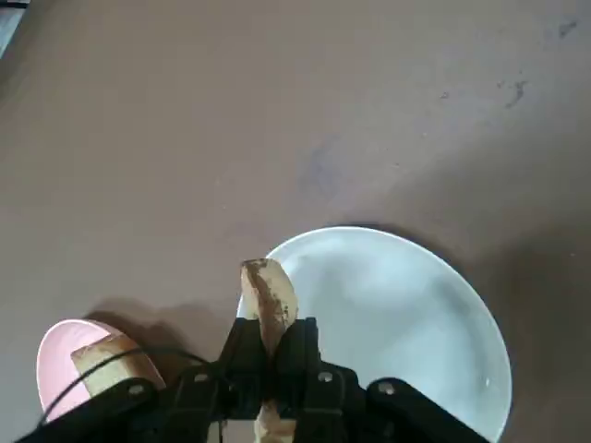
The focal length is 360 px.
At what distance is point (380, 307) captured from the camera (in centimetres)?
24.2

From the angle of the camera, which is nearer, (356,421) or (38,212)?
(356,421)

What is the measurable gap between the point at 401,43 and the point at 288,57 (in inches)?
2.98

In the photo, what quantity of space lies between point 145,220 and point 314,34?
0.215 meters

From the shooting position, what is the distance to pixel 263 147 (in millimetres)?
264

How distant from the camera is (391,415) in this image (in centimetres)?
9.1

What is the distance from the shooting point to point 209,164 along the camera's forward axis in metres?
0.288

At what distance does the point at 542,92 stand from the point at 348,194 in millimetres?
121

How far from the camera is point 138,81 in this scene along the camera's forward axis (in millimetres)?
305

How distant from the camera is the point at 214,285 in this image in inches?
12.02

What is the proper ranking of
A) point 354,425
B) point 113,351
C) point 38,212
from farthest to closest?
point 38,212 > point 113,351 > point 354,425

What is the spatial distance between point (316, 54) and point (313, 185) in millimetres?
87

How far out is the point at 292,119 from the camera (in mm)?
251

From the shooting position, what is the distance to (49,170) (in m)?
0.377

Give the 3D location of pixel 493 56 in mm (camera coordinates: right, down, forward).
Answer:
(108, -93, 195)

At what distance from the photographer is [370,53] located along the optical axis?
22.2cm

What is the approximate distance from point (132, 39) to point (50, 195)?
7.76 inches

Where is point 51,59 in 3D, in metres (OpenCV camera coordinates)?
(-0.242, -0.163, 0.347)

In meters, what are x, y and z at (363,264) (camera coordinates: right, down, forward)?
(0.043, 0.026, 0.239)

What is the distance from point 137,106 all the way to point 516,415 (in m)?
0.366

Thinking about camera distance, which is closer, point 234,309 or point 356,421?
point 356,421

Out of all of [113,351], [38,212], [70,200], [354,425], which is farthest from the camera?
[38,212]

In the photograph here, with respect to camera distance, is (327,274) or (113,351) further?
(113,351)
